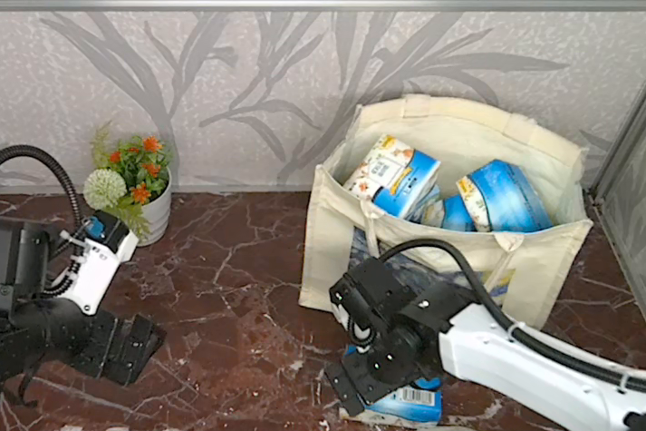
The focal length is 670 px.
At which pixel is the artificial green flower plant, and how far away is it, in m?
(126, 178), 1.055 m
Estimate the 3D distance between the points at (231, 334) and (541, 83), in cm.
65.8
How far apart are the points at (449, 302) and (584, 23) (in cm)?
63.1
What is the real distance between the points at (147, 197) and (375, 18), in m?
0.449
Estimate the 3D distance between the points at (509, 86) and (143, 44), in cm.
60.5
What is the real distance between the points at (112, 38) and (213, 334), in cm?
48.4
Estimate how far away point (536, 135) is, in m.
0.924
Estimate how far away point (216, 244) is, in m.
1.154
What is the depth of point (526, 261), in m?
0.846
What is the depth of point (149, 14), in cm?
100.6
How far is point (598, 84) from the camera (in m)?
1.111
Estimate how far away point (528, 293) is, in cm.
89.2
